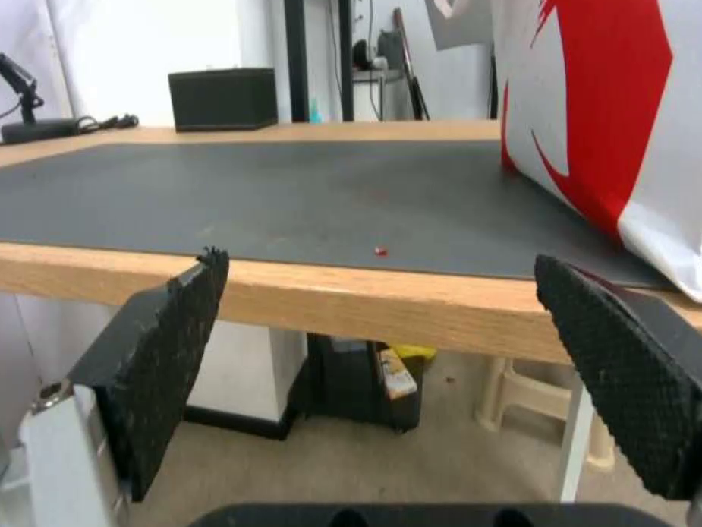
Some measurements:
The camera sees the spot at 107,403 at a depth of seventy-one millimetres.
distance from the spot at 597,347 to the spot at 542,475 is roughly one thousand two hundred seven millimetres
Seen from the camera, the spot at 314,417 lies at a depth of one thousand two hundred eighty-nine millimetres.
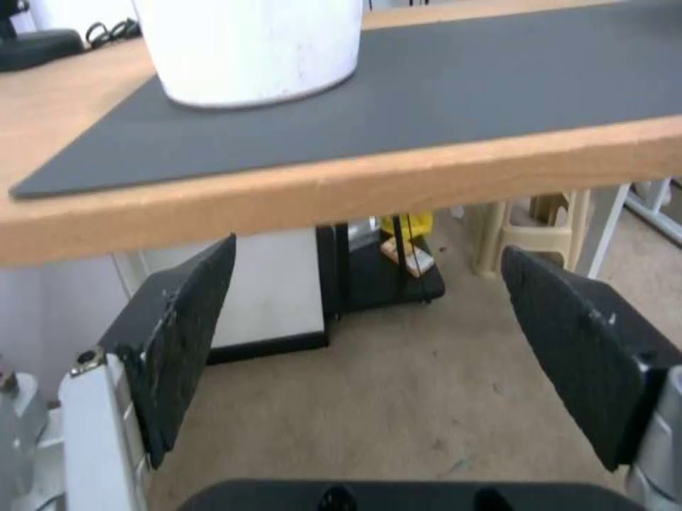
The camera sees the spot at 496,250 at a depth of one thousand three hundred forty-four millimetres.
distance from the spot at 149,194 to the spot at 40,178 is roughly eighty-two millimetres
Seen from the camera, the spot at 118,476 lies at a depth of sixty millimetres.
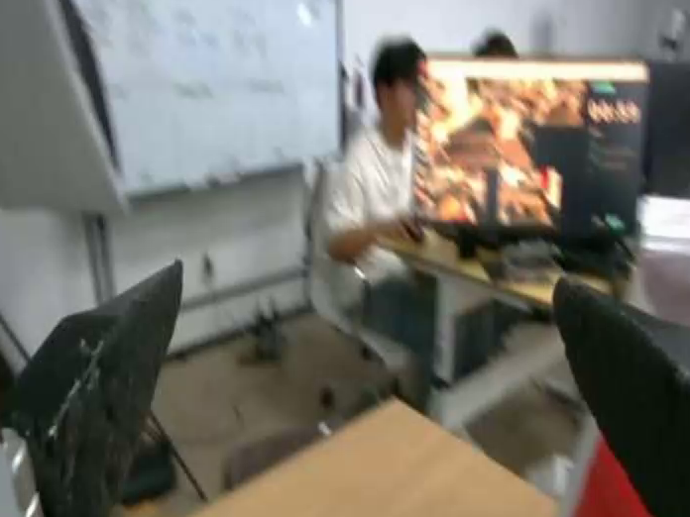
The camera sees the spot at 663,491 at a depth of eighty-nine millimetres.
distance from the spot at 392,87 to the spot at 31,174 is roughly one thousand three hundred ninety-eight millimetres
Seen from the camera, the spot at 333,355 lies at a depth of three thousand two hundred thirty millimetres.
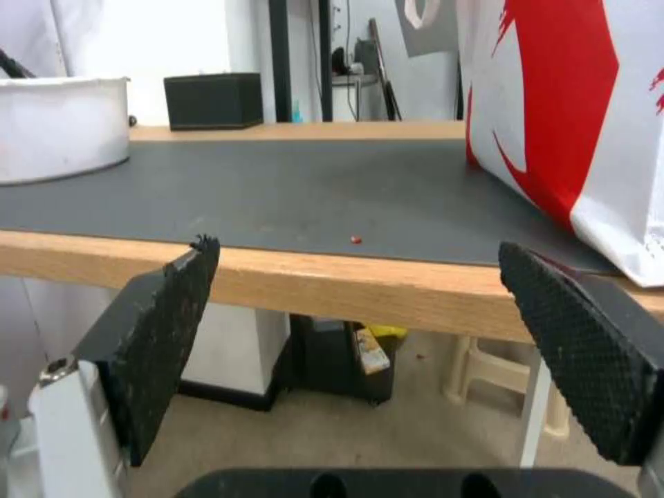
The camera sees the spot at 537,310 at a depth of one hundred five millimetres.
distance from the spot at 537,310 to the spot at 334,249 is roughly one hundred fifty-seven millimetres
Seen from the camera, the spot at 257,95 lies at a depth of eight hundred fifty millimetres.
